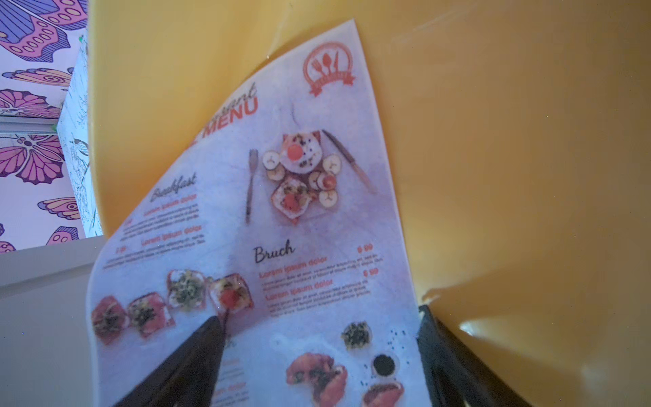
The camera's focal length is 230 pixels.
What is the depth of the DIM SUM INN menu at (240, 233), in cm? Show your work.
Real size ≈ 12.6 cm
Opposite edges: (101, 252), (397, 212)
Size in the image = √((397 - 101)² + (252 - 212)²) = 299 px
Depth = focal length · real size / size in the image = 230 · 12.6 / 299 = 9.7 cm
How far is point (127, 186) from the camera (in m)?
0.127
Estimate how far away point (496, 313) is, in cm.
8.1
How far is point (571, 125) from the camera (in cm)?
6.3
